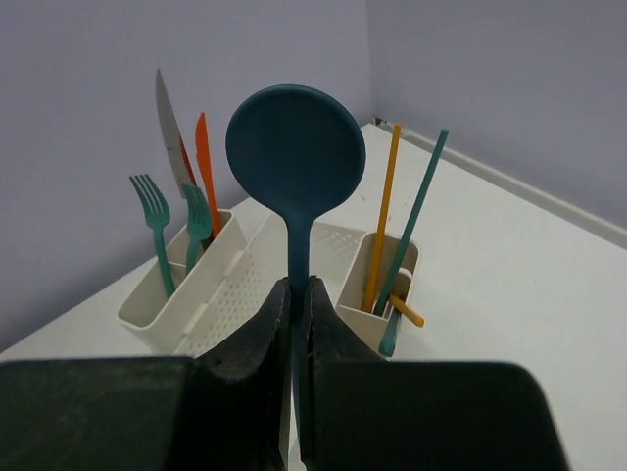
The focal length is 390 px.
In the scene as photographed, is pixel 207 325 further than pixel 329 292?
No

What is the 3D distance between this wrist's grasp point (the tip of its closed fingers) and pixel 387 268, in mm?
154

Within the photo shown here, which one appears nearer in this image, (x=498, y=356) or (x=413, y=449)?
(x=413, y=449)

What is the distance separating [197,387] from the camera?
0.117 feet

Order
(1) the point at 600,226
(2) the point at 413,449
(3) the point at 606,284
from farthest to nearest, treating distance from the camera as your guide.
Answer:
1. (1) the point at 600,226
2. (3) the point at 606,284
3. (2) the point at 413,449

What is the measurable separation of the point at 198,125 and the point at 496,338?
334 millimetres

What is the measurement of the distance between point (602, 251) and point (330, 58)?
42.2 centimetres

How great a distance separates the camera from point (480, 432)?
3.0 centimetres

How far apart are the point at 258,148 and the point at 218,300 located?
24.3 cm

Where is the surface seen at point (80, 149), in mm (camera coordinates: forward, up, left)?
(420, 97, 257)

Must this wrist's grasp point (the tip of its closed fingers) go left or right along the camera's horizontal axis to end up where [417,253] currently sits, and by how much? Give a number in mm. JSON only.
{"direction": "right", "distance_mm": 77}

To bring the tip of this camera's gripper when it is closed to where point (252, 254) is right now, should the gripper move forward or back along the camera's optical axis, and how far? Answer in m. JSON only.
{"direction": "forward", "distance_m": 0.221}

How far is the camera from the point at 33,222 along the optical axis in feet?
1.41

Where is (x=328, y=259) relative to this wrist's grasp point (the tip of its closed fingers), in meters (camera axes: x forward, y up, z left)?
(0.255, -0.003, -0.019)

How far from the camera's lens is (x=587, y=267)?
1.304 ft

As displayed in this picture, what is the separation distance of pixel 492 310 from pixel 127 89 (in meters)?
0.45

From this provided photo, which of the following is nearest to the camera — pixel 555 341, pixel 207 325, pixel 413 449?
pixel 413 449

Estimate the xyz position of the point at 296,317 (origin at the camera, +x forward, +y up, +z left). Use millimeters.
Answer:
(104, -21, 5)

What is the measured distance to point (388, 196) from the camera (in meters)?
0.27

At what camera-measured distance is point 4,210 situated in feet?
1.33

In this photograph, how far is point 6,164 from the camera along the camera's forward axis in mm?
386

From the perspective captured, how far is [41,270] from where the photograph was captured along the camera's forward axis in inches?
18.24

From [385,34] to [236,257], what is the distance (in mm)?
392

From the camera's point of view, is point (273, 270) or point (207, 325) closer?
point (207, 325)

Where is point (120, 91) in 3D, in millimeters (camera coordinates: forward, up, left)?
(415, 158, 210)

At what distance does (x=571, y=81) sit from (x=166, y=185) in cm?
47.5

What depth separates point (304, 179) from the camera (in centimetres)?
12.2
